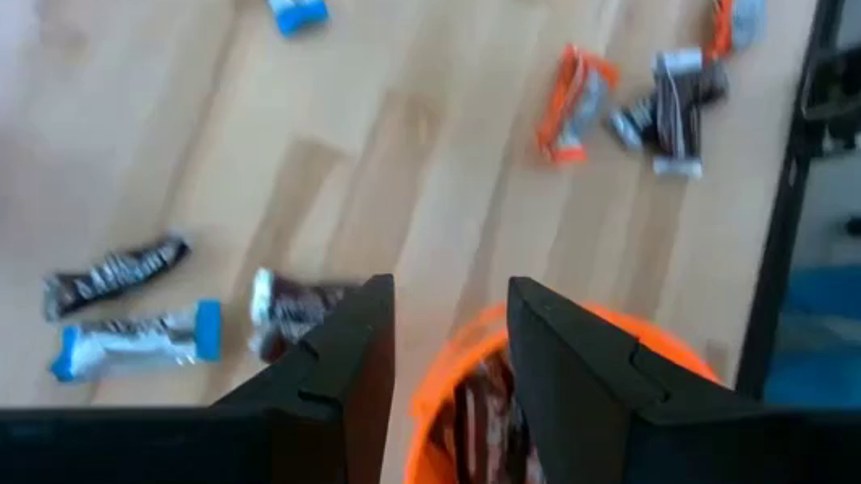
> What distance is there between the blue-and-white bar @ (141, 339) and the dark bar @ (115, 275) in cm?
3.8 cm.
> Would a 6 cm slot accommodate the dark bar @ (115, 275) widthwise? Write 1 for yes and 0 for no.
1
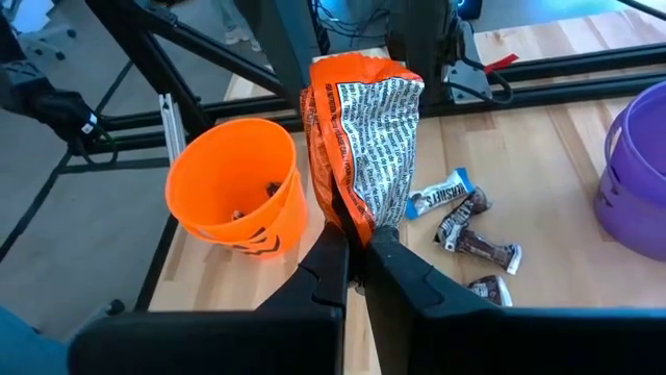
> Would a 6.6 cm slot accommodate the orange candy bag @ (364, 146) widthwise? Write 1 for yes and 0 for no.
1
